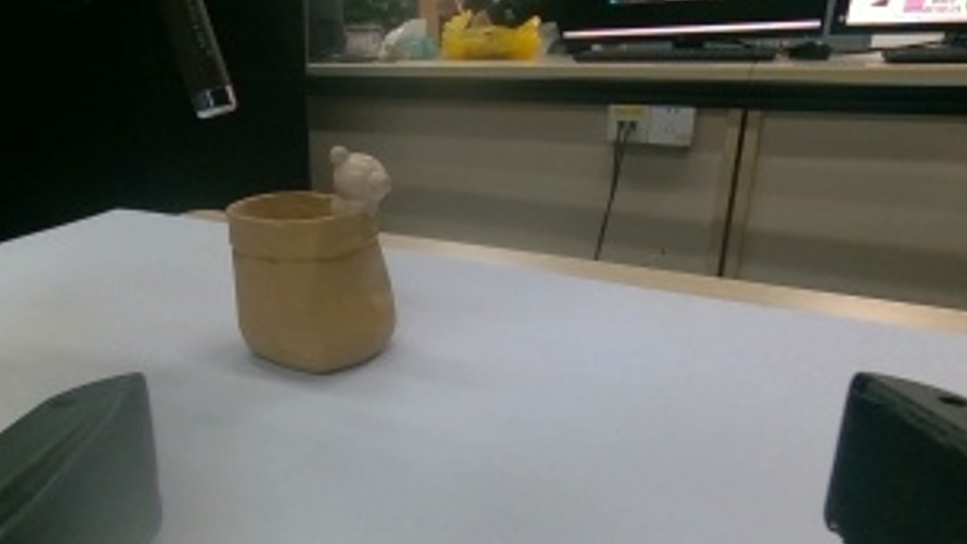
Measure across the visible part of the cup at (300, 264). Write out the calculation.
Physical size ≈ 7.6 cm
Opposite edges: (233, 269), (382, 259)
Size in pixels = √((382 − 233)² + (269 − 259)²) = 149 px
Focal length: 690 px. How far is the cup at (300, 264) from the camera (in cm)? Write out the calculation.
Distance = focal length × physical size / size in pixels = 690 × 7.6 / 149 = 35.2 cm
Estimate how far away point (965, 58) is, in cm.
123.9
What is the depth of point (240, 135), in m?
1.405
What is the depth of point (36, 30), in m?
1.075
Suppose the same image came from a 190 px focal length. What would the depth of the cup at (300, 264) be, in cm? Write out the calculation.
Distance = focal length × physical size / size in pixels = 190 × 7.6 / 149 = 9.7 cm
